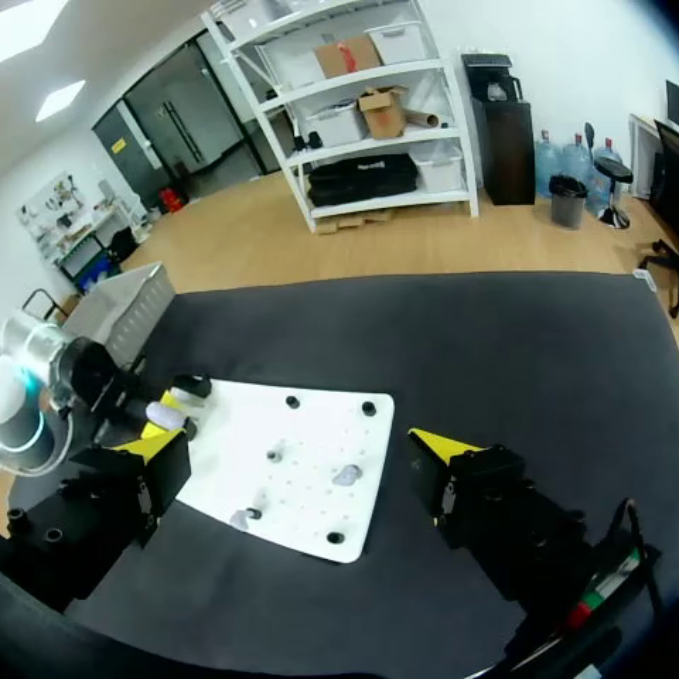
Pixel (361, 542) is 0.0 cm above the table.
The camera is 25.9 cm above the table.
